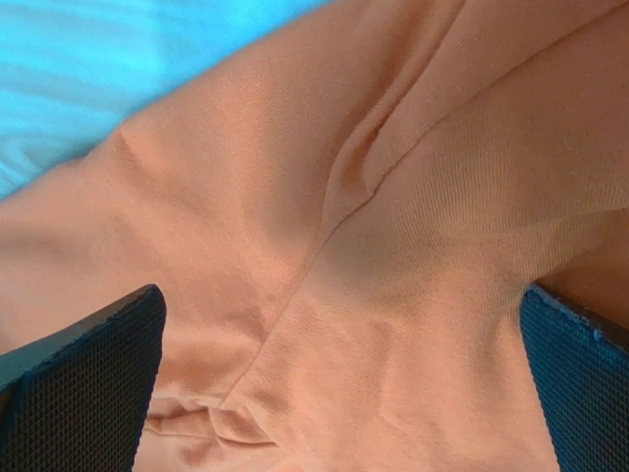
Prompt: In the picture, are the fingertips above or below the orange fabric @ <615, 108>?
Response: below

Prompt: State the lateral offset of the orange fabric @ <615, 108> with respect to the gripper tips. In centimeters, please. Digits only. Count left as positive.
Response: -5.1

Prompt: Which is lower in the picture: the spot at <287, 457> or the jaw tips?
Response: the spot at <287, 457>

